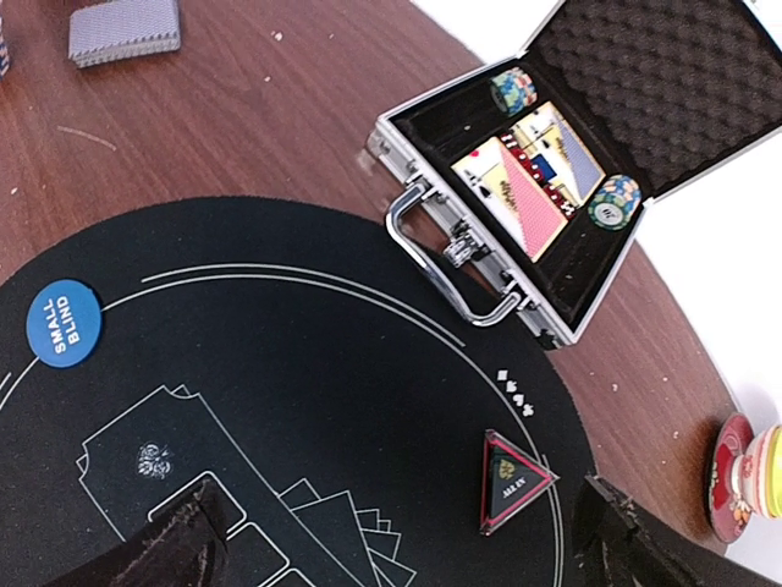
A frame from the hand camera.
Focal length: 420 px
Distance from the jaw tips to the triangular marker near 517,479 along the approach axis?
11.4 cm

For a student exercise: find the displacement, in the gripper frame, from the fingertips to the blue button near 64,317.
left by 18.4 cm, up by 0.3 cm, forward by 9.2 cm

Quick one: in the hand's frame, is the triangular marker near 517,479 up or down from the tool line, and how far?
down by 12.7 cm

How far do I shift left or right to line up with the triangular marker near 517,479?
right by 7.8 cm

